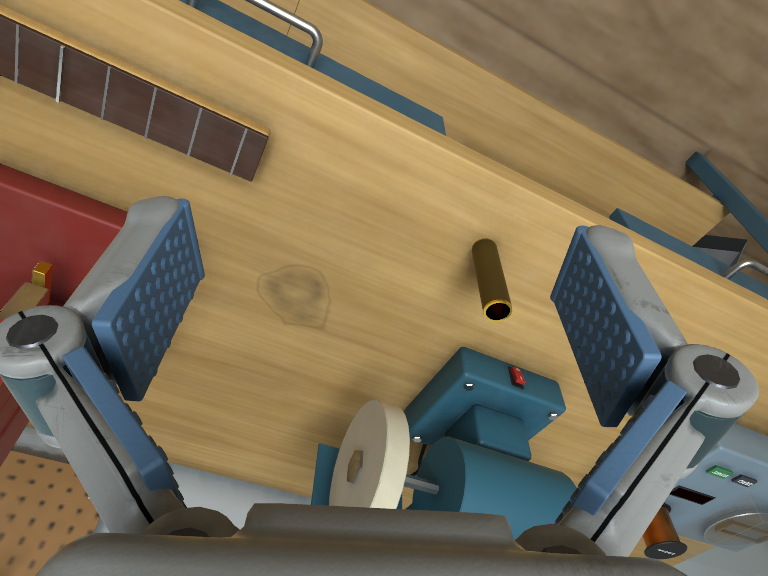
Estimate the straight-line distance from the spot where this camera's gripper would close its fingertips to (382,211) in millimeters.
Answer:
399

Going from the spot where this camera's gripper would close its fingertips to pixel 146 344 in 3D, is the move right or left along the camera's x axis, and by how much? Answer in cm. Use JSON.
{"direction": "left", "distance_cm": 4.9}

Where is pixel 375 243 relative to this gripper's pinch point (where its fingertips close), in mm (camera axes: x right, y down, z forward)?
(-9, -38, 420)

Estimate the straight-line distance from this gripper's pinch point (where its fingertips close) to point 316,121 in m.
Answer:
0.365

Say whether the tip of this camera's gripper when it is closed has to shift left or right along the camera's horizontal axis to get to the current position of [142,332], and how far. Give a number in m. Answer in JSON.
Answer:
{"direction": "left", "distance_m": 0.049}

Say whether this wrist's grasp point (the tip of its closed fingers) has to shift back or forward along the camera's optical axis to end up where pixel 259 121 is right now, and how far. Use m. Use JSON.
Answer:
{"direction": "forward", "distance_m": 0.332}

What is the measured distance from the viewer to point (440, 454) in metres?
0.605

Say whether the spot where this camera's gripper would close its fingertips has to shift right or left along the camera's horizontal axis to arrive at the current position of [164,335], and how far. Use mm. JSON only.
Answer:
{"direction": "left", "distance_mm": 50}

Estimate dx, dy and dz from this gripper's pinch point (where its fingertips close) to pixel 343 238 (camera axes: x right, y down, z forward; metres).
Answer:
(-0.043, -0.043, 0.416)

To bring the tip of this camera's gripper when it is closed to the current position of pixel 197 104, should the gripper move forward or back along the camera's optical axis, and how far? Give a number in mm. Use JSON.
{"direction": "forward", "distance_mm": 303}

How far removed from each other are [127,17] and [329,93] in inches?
6.69

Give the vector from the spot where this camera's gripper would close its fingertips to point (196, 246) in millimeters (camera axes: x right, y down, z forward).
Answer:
(-48, 0, -4)

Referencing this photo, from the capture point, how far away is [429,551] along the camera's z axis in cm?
5.5

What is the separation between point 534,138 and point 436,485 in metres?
0.863

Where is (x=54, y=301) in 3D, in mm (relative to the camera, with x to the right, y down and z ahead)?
(-366, 15, 568)

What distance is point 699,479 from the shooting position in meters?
0.735

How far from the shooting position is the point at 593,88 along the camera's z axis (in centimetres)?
130.8

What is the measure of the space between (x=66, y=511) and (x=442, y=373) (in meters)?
0.572

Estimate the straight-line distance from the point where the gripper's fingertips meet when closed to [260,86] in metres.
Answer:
0.368

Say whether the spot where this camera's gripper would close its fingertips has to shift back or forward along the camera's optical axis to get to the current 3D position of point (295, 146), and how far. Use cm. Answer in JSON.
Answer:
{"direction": "forward", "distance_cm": 34.7}
